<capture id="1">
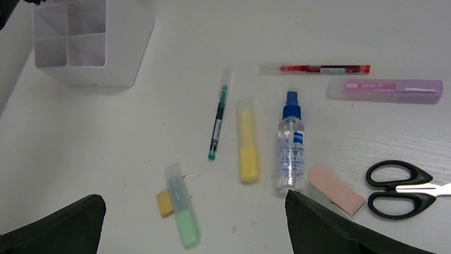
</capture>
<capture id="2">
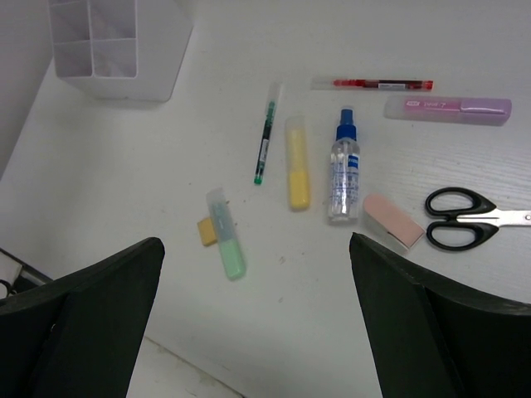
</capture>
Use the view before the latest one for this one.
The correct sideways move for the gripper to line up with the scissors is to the right.
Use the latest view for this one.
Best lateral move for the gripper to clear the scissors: left.
